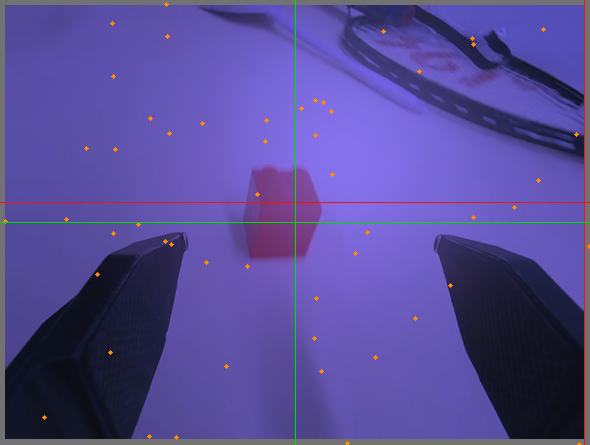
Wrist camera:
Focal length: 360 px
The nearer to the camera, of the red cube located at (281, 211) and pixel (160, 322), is pixel (160, 322).
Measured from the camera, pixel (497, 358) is 7.1 cm away.
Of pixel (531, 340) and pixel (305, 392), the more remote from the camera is pixel (305, 392).
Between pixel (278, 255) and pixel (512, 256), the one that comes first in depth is pixel (512, 256).
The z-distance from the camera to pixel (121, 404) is 6.3 cm.
